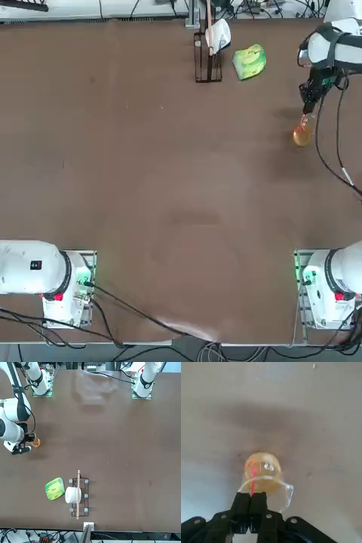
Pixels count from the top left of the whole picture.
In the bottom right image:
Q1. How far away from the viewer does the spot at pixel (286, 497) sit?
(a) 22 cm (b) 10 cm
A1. a

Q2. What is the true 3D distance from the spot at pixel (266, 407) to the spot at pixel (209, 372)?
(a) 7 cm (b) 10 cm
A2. b

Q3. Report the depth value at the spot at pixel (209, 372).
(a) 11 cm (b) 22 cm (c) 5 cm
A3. b

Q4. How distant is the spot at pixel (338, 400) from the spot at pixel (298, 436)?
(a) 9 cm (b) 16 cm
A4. a

